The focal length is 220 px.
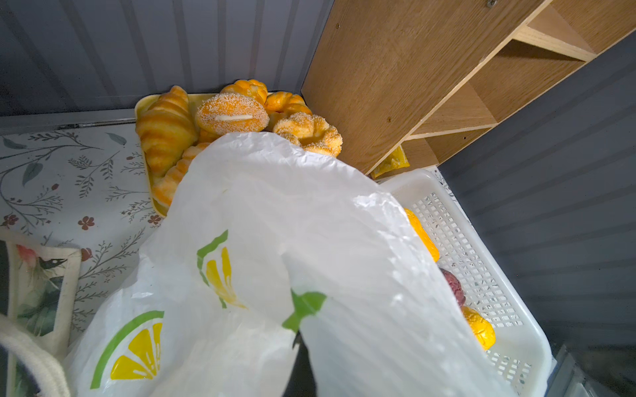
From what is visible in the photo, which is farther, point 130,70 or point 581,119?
point 581,119

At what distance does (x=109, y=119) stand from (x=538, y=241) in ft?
2.911

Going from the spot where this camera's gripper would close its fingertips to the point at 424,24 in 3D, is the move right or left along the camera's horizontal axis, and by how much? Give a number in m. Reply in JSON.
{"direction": "right", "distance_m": 0.129}

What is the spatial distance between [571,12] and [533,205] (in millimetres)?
342

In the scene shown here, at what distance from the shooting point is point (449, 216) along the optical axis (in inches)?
16.17

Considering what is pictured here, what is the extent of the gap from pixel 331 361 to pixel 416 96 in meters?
0.311

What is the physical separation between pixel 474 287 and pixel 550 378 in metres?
0.295

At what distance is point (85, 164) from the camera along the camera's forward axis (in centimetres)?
31.8

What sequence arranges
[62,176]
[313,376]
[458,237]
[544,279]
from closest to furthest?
[313,376] → [62,176] → [458,237] → [544,279]

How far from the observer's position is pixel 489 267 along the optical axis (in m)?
0.385

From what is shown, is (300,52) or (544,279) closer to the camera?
(300,52)

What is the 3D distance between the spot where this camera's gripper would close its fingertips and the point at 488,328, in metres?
0.419

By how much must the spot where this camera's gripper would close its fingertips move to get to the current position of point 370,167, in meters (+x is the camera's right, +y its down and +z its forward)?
(0.093, -0.102, 0.299)

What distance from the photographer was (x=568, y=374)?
0.494 metres

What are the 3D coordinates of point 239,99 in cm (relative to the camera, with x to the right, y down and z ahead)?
(-12.3, -14.6, 34.8)

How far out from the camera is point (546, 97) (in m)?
0.451

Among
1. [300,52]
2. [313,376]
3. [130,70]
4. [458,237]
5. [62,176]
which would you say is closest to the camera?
[313,376]

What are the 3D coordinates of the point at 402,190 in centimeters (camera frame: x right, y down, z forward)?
(16.1, -1.5, 42.4)

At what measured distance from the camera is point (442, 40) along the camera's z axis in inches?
10.07

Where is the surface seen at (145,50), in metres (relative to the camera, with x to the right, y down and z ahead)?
(-0.256, -0.205, 0.329)

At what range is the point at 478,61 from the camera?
0.757 feet

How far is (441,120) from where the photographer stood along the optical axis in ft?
1.279

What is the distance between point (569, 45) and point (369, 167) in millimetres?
285

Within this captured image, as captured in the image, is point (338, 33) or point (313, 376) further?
point (338, 33)

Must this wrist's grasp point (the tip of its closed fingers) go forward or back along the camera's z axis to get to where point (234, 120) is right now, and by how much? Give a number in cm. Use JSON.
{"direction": "forward", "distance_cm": 25.0}

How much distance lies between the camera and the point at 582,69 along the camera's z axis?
405 mm

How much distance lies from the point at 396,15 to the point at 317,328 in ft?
1.188
